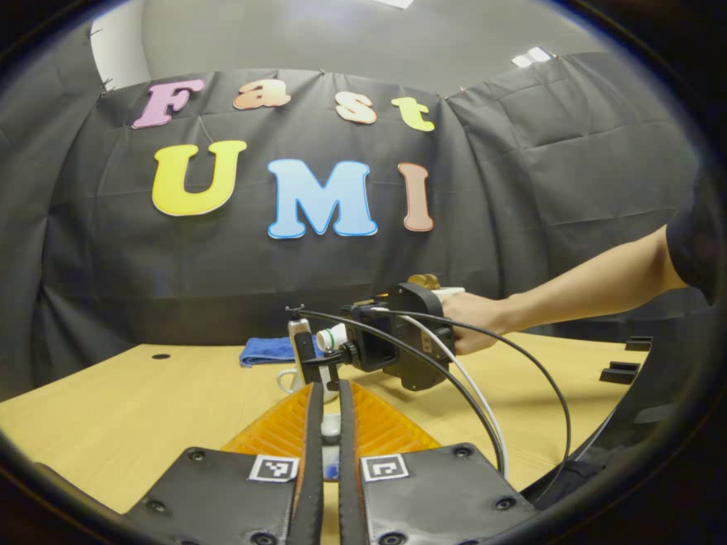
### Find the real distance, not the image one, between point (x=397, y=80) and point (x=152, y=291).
183.7 centimeters

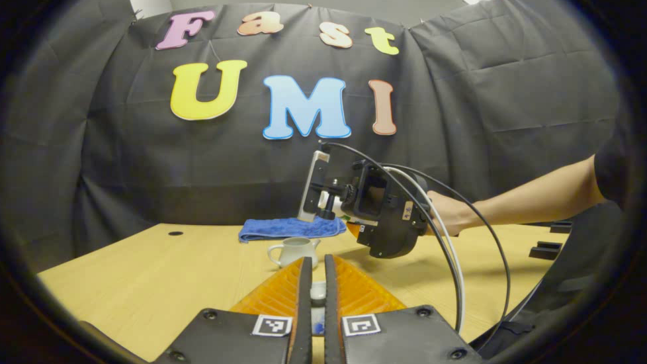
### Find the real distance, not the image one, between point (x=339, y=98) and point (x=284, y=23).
68.3 centimeters

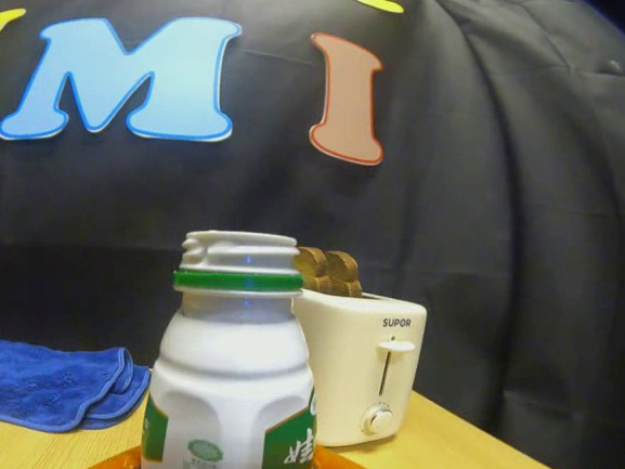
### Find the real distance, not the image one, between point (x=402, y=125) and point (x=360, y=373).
55.6 centimeters

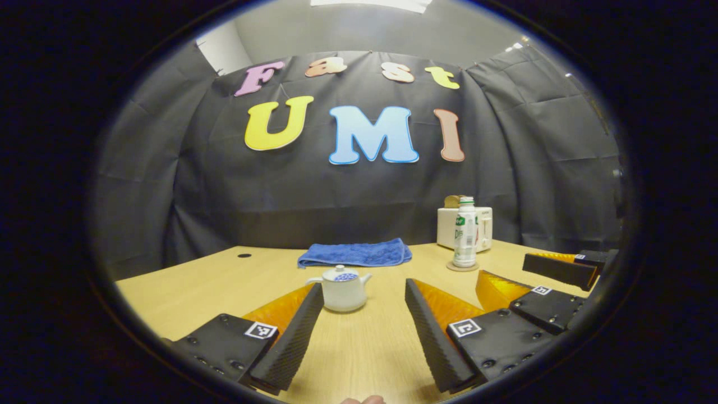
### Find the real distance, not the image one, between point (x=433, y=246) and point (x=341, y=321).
59.8 centimeters

